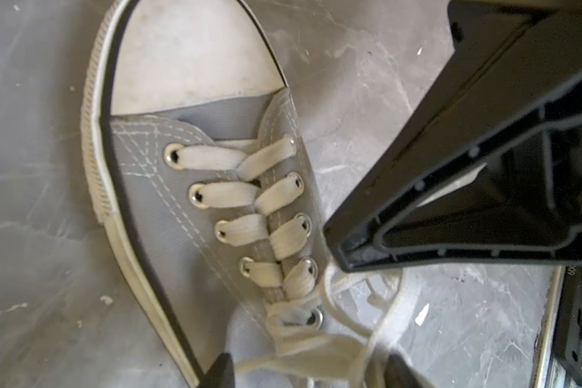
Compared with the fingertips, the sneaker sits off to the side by 3.8 centimetres to the left.
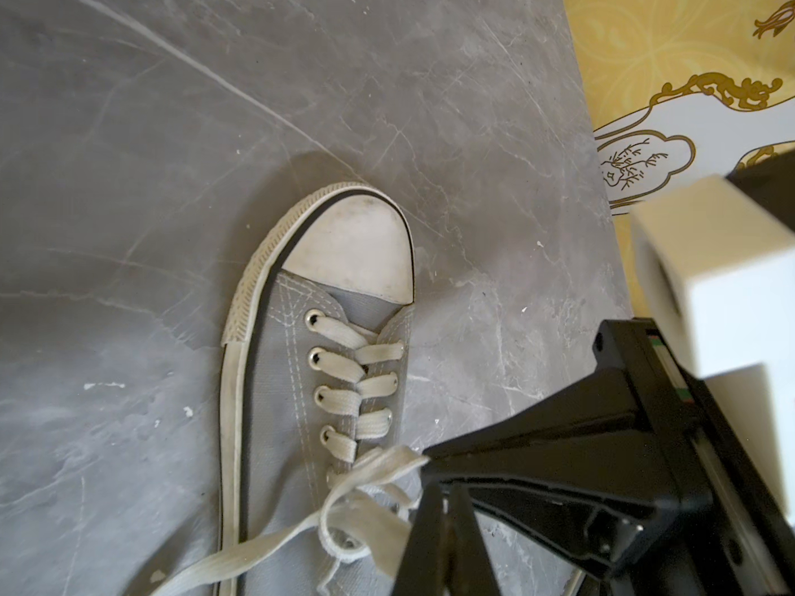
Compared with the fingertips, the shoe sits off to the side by 5.2 centimetres to the left.
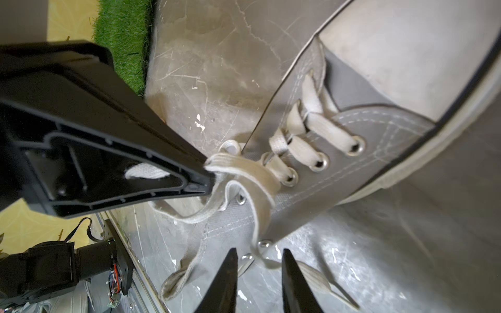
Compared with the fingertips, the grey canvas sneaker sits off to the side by 5.5 centimetres to the right.
